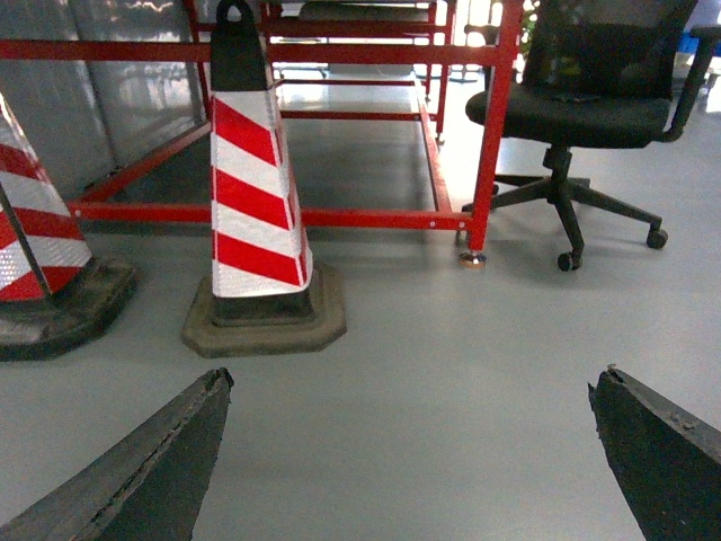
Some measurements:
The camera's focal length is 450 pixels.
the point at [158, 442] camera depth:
74 millimeters
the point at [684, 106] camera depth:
1151 millimeters
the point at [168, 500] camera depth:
75 millimeters
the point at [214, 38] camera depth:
795 millimeters
